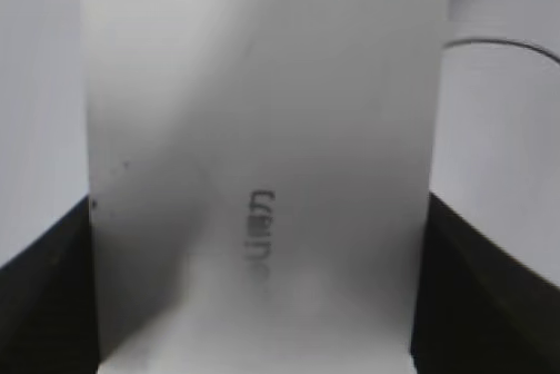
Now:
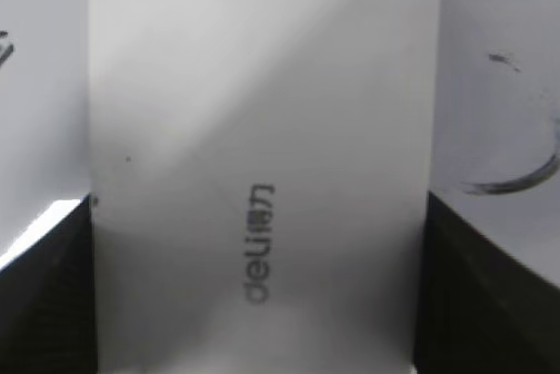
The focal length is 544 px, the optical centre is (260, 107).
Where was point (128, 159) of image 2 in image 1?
moved
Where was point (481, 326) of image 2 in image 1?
on the gripper
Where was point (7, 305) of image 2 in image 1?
on the gripper
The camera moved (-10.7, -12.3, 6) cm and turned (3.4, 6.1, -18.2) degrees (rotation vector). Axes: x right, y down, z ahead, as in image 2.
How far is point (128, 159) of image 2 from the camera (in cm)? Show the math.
Match in image 1: it moved, so can't triangulate
Depth by eye ~ 9.9 cm
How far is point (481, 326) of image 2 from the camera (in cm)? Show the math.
Match in image 1: it moves with the camera, so can't triangulate
Depth by eye ~ 7.5 cm
